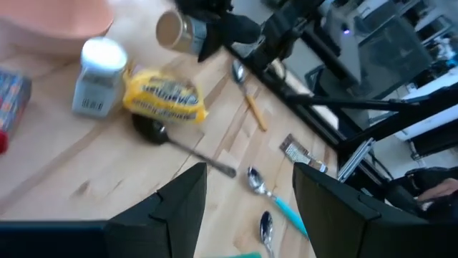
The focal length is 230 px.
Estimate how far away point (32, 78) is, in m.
0.302
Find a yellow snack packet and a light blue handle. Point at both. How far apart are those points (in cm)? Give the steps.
Yellow snack packet: pixel (162, 96), depth ~ 34.3 cm
Light blue handle: pixel (291, 215), depth ~ 44.2 cm
Gap across the image ~ 30.3 cm
Depth gap = 44.2 - 34.3 = 9.9 cm
Distance = sqrt(gap across the image**2 + depth gap**2) = sqrt(30.3**2 + 9.9**2) = 31.9 cm
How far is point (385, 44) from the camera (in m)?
1.739
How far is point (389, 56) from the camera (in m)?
1.746
